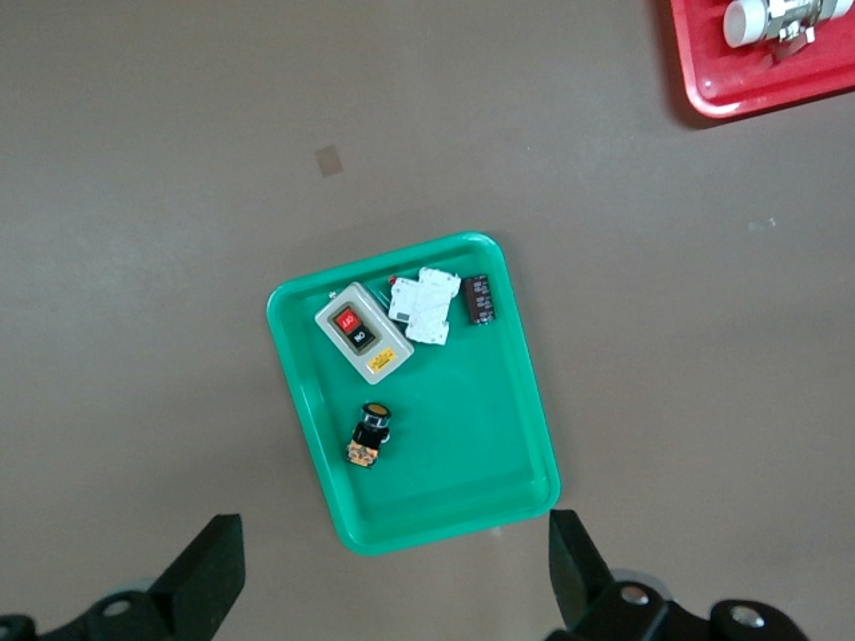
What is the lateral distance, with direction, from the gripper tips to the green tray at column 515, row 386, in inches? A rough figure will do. 4 in to the right.
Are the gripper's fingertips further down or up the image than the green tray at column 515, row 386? Down.
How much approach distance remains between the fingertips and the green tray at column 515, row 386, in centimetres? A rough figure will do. ~42 cm.
